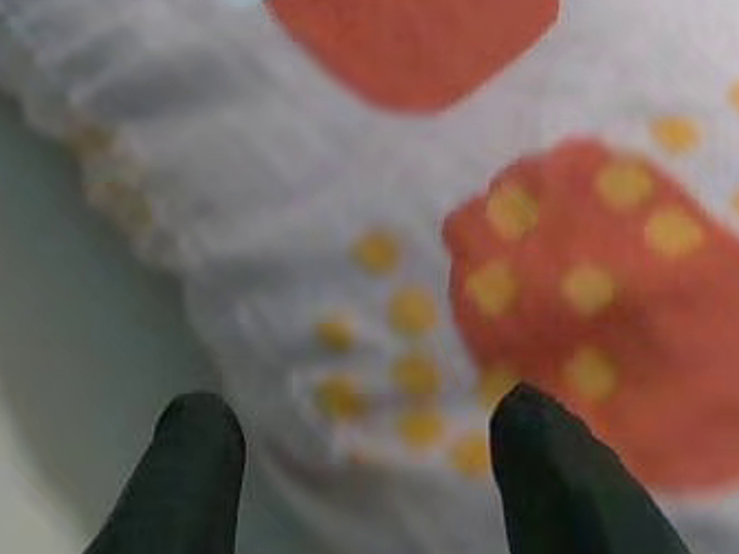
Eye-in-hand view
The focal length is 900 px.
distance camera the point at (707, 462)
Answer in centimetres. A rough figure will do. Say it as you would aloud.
Sixteen centimetres
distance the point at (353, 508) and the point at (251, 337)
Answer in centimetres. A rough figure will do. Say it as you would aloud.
Four centimetres
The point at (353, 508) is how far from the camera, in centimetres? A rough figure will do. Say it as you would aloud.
Nineteen centimetres
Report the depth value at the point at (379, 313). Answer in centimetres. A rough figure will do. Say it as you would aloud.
Eighteen centimetres
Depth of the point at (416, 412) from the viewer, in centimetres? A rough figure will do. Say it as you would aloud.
Eighteen centimetres
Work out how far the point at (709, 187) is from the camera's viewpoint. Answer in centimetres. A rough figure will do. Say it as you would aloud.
Seventeen centimetres
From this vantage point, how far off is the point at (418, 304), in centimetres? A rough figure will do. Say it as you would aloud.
Eighteen centimetres
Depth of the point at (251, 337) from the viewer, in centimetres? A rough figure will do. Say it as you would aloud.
Twenty centimetres
